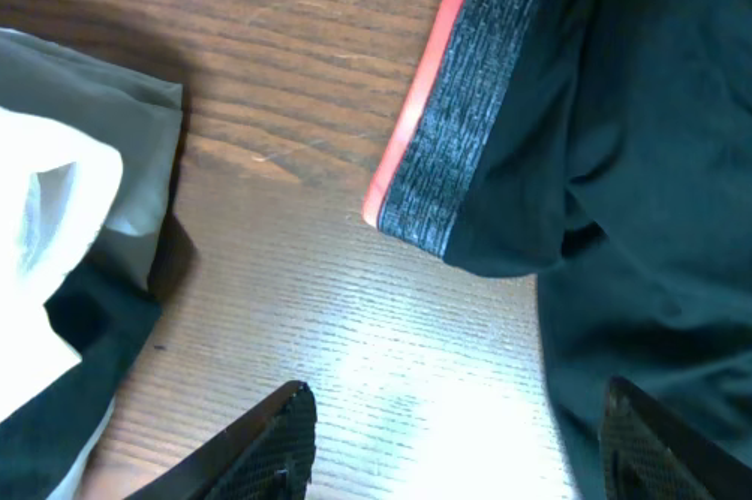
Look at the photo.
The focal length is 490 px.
Q: Can you tell me which way the gripper should slide sideways to line up with the dark garment at column 697, row 168?
A: Right
Q: In the picture, would the dark garment at column 697, row 168 be moved right or left to get to the white garment at column 41, row 171?
A: Left
Q: After the gripper moves 3.5 inches in its pointing direction, are the fingertips short of the point level with the dark garment at column 697, row 168? Yes or no?
A: Yes
Q: Suppose the gripper extends 2.1 inches forward. Do the fingertips end up short of the point level with the white garment at column 41, row 171? Yes or no?
A: Yes
